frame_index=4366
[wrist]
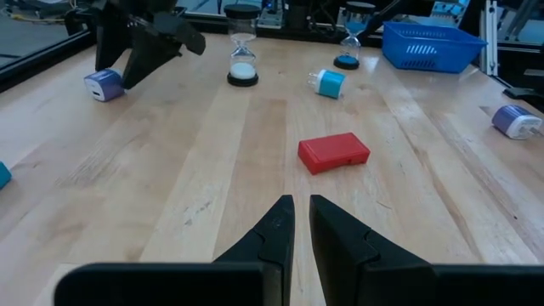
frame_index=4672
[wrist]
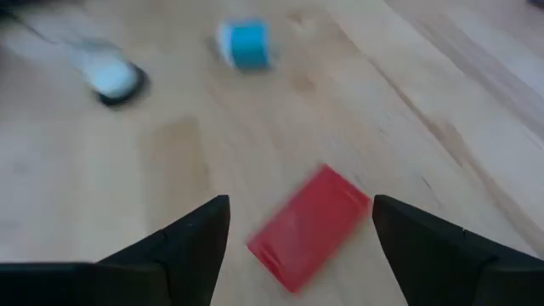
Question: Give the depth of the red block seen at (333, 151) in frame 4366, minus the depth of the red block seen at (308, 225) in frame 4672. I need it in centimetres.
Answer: 12.1

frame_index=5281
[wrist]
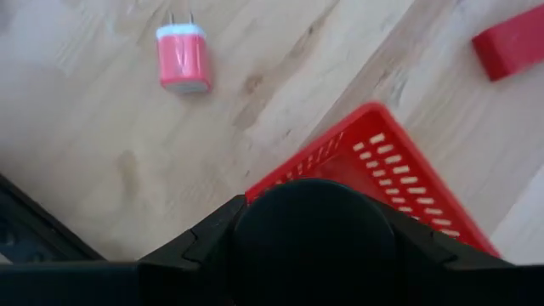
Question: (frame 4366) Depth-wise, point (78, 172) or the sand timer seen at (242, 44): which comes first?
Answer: point (78, 172)

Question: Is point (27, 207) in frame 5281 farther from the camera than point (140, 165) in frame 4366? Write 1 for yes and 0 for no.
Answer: 0

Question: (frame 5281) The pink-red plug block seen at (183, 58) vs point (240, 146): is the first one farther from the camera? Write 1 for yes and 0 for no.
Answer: 0

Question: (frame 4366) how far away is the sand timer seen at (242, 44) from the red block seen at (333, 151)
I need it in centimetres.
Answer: 21.3

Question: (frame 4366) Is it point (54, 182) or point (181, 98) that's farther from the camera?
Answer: point (181, 98)

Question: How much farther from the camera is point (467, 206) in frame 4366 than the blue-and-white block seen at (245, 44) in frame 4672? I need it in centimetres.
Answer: 3.3

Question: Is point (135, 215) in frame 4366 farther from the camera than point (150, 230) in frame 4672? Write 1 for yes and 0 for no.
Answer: 1

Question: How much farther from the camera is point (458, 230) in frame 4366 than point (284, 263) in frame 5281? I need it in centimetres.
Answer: 14.7

